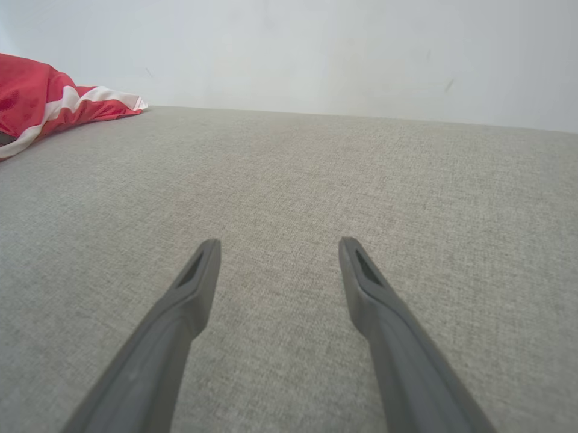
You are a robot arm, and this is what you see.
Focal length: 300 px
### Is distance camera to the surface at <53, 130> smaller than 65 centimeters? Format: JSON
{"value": true}

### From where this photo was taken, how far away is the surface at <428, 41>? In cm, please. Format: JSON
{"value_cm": 40.3}

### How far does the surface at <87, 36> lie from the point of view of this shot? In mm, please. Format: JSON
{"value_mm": 713}

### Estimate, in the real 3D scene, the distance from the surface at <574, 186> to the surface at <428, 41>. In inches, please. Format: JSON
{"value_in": 12.8}

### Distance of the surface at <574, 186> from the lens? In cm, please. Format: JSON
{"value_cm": 16.0}

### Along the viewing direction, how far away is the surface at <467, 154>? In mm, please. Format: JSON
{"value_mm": 204}

